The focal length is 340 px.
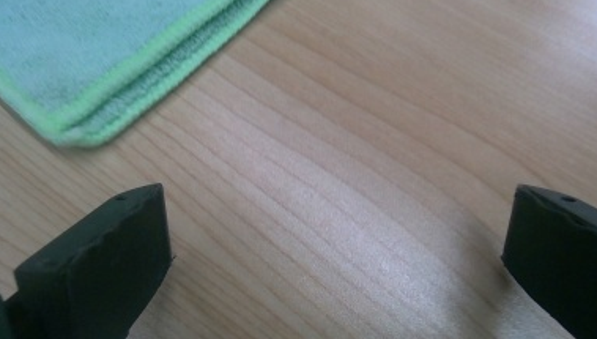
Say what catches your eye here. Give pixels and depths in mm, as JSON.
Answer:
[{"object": "cloth", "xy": [90, 57], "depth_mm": 134}]

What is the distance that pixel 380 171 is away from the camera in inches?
4.40

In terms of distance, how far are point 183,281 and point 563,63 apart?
0.509ft

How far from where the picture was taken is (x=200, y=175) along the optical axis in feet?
0.371

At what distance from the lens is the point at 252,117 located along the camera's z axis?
0.400 feet

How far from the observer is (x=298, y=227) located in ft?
0.344

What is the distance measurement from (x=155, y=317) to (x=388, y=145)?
3.48 inches

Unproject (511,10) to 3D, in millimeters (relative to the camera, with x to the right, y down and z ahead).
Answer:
(88, -66, 140)

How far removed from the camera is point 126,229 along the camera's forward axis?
67 millimetres

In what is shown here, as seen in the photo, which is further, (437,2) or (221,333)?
(437,2)

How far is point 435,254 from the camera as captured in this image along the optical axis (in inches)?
3.94

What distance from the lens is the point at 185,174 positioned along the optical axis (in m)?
0.114

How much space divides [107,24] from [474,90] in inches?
5.76

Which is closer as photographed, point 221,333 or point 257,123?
point 221,333

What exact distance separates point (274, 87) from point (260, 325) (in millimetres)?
80

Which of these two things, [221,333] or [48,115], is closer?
[221,333]

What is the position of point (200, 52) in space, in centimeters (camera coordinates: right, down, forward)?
(-3.8, -4.5, 13.3)

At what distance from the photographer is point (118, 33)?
0.139 meters
